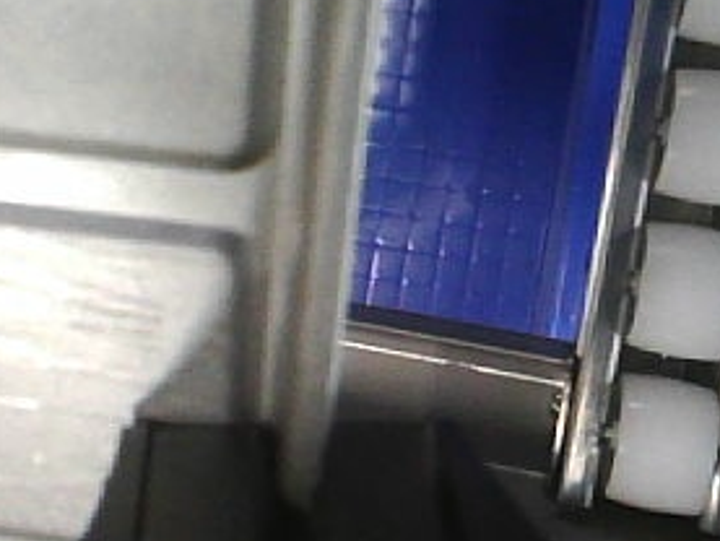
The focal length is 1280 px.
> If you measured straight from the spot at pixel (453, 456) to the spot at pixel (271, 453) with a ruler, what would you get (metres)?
0.015
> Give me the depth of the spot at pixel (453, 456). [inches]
4.1
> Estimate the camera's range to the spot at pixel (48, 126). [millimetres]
115
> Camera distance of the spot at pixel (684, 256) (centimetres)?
29.7
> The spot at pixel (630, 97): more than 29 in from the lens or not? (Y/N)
N
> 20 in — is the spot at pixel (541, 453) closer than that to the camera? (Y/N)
Y
